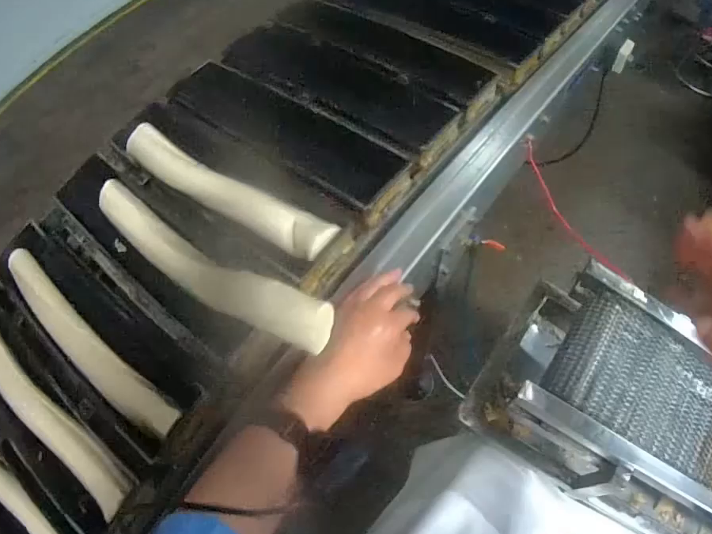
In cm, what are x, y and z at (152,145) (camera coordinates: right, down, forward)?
(-28.3, -16.7, 61.1)

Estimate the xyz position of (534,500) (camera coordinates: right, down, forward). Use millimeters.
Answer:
(256, 347, 628)

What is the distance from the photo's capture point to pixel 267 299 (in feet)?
1.437

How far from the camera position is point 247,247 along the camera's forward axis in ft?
1.643

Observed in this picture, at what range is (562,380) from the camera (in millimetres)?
527

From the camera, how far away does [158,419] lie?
43.8cm

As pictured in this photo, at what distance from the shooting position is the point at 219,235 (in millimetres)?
505

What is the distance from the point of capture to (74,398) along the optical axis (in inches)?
17.18

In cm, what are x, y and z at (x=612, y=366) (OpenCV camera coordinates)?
(30.9, 12.0, 52.4)

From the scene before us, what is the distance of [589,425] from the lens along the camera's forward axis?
48.7cm

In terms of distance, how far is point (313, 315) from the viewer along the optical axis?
43.4cm

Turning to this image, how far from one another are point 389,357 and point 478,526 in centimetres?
26.1

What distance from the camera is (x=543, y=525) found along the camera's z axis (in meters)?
0.611
